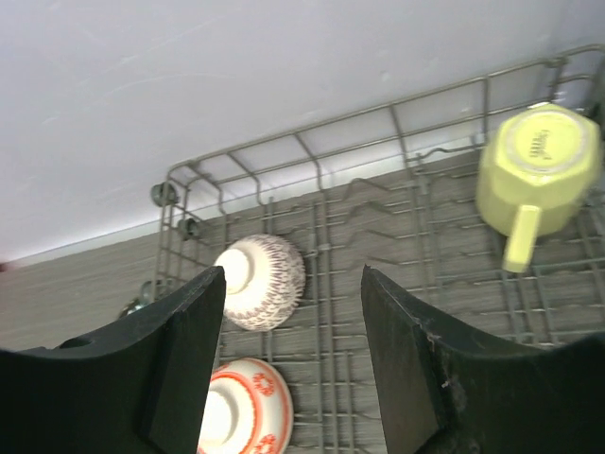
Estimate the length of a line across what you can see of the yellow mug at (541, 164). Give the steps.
Physical size: about 11.8 cm
Opposite edges: (497, 230), (575, 114)
Apparent size = sqrt((575 - 497)^2 + (230 - 114)^2) = 140 px
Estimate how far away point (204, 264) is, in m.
0.498
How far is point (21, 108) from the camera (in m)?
0.343
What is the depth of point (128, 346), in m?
0.070
